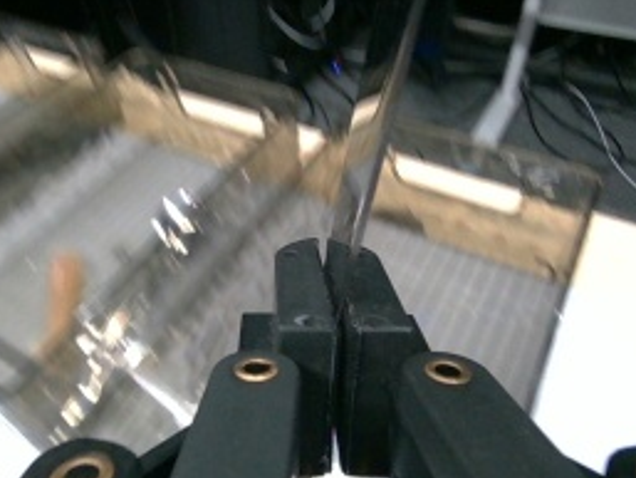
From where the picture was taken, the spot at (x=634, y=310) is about 34.4 centimeters away.
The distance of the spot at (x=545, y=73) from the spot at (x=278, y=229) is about 161.6 centimeters.
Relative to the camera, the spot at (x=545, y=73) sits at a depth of 173.0 centimeters.
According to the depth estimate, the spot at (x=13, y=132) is 46.5 centimeters from the camera.
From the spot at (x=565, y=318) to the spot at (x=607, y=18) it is 134.2 centimeters.
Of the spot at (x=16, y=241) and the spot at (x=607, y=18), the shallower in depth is the spot at (x=16, y=241).
